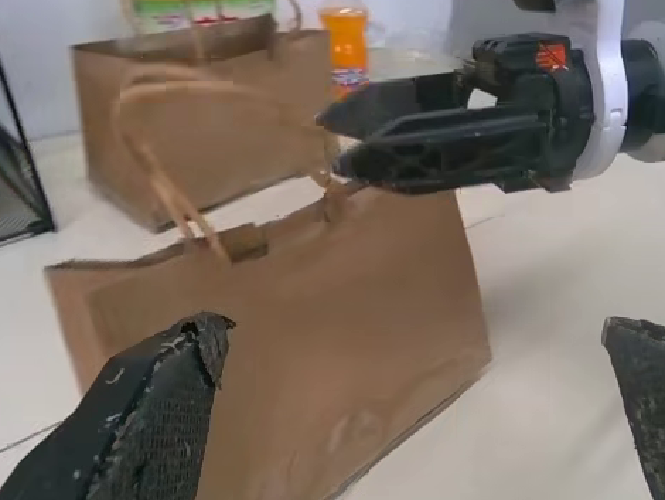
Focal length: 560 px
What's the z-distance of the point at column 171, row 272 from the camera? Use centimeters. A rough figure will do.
22 cm
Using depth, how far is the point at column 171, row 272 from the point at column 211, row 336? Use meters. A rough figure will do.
0.13 m
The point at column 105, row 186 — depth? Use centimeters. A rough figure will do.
53 cm
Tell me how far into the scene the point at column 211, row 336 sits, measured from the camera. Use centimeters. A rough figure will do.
10 cm
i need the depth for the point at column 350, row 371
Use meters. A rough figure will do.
0.27 m
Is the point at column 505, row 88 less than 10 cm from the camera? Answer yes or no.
No
